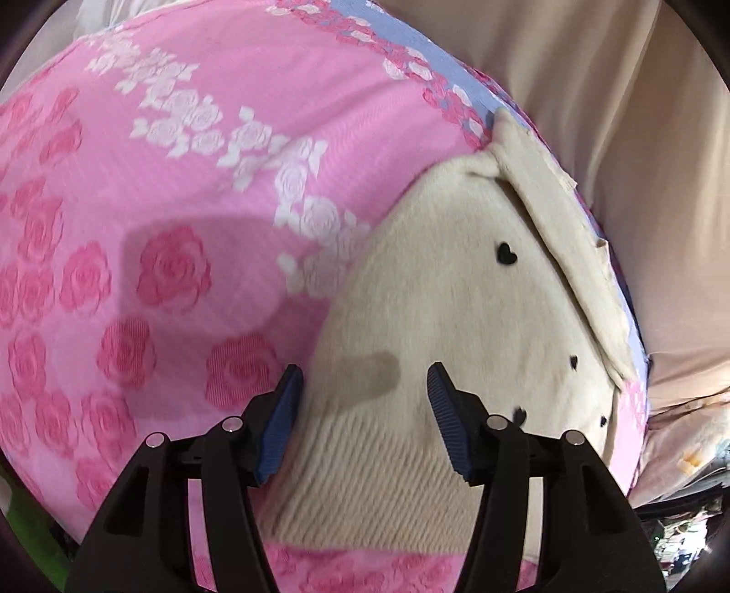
### What's the camera-distance offset of the surface at (496,257) beyond the surface at (406,465)?
Roughly 0.079 metres

### Could you tell me how far apart the surface at (496,257) and the surface at (132,236) really are?
Roughly 0.238 metres

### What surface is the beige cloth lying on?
It is lying on a pink sheet with a rose pattern.

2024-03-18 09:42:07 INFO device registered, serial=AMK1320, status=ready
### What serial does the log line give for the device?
The serial in the log line is AMK1320.

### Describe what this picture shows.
Two black gripper fingers are held over a beige knitted garment with small black hearts, which is spread on a pink floral sheet.

### is the pink rose sheet located at (160,183) closer than 0.07 metres to the camera
No

### how far the surface at (252,211) from the pink rose sheet located at (160,183)
Roughly 0.057 metres

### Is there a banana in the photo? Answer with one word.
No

